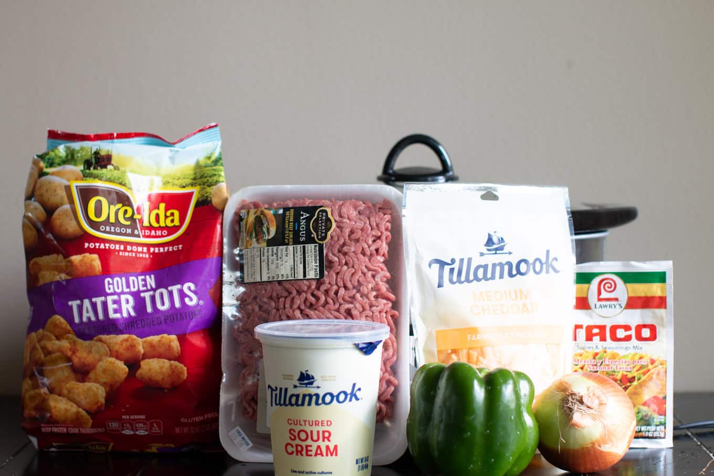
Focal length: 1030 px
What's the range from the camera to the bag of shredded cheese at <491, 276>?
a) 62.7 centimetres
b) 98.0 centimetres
b)
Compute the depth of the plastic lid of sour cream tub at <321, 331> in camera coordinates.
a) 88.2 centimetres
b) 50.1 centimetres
a)
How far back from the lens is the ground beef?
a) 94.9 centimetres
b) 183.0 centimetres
a)
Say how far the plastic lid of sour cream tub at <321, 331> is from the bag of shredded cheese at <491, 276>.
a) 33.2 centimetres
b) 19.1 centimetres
b)
